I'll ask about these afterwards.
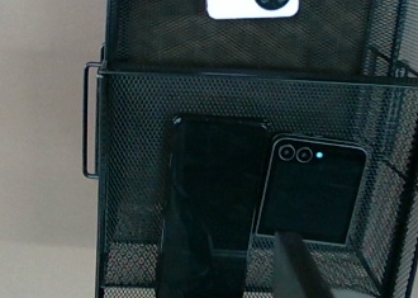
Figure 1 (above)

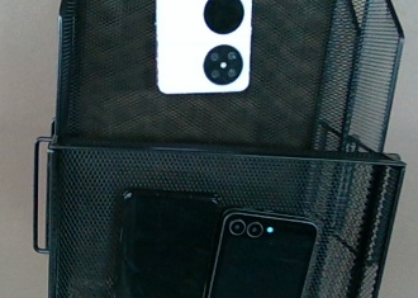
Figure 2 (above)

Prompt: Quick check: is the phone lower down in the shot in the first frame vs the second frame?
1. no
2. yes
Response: 1

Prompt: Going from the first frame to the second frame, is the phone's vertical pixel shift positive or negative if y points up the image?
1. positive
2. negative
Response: 2

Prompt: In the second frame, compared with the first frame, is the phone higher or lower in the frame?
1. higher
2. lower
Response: 2

